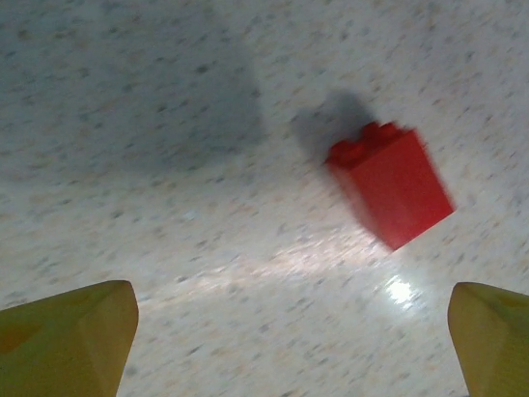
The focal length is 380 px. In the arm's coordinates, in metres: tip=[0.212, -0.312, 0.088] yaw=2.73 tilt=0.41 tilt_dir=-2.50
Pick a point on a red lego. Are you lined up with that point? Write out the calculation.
Red lego: pixel (383, 170)
Spot straight below the gripper: (255, 222)
Offset right in the image ≈ 0.046 m
Offset up in the image ≈ 0.025 m
Image right, in the arm's axes = (cos(yaw), sin(yaw)) = (cos(2.73), sin(2.73)) = (-0.916, 0.400)
Image up, in the arm's axes = (-sin(yaw), cos(yaw)) = (-0.400, -0.916)
Move = offset right · image right + offset up · image up = 0.046 · (-0.916, 0.400) + 0.025 · (-0.400, -0.916) = (-0.052, -0.005) m
New position = tip + move = (0.212, -0.312) + (-0.052, -0.005) = (0.160, -0.317) m
Length of the move = √((-0.052)² + (-0.005)²) = 0.052 m
Lined up (within 0.02 m)? 0.052 ≥ 0.02, so no
